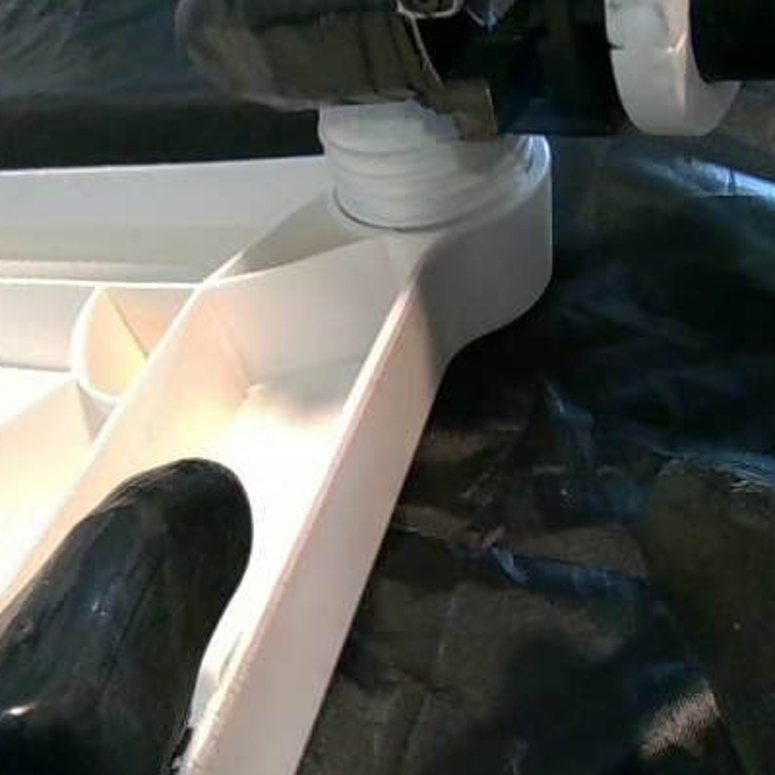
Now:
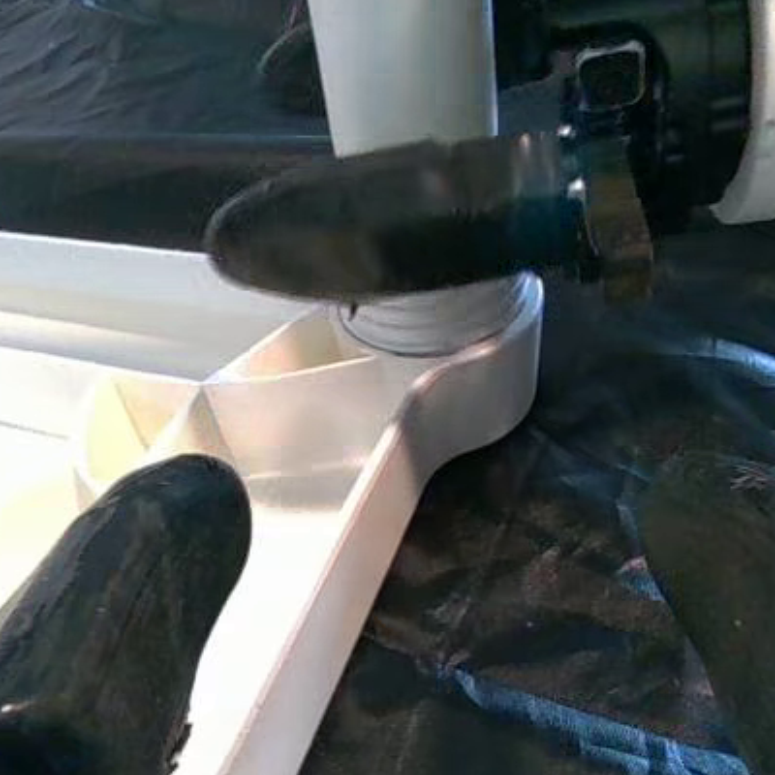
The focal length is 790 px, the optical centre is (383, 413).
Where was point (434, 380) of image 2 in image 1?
[441, 254]
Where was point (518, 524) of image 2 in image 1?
[547, 396]
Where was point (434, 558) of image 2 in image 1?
[463, 439]
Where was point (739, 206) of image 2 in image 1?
moved
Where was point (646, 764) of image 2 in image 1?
hidden
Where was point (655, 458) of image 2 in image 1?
[685, 311]
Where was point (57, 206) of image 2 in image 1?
[37, 151]
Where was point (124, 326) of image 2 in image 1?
[117, 255]
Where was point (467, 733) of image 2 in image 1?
[511, 609]
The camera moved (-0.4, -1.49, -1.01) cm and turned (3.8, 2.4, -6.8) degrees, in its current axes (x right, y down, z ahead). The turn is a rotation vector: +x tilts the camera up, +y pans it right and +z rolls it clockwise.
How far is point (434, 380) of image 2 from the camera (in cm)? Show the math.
In image 1: (441, 254)
Lens distortion: small
Without the rotation = (441, 254) rotated by (-3.8, -2.4, 6.8) degrees = (423, 314)
Disparity in y = 314 - 380 = -66 px
Pixels from centre = 314 - 413 = -99 px
Depth = (focal length * move down - pixels from centre * move ahead) / disparity = (790 * (-1.49) - (-99) * (-1.01)) / (-66) = (-1177.1 - 99.99) / (-66) = -1277.09 / (-66) = 19.3 cm
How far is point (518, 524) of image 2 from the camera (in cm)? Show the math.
In image 1: (547, 396)
Lens distortion: small
Without the rotation = (547, 396) rotated by (-3.8, -2.4, 6.8) degrees = (511, 466)
Disparity in y = 466 - 524 = -58 px
Pixels from centre = 466 - 413 = 53 px
Depth = (focal length * move down - pixels from centre * move ahead) / disparity = (790 * (-1.49) - 53 * (-1.01)) / (-58) = (-1177.1 - (-53.53)) / (-58) = -1123.57 / (-58) = 19.4 cm
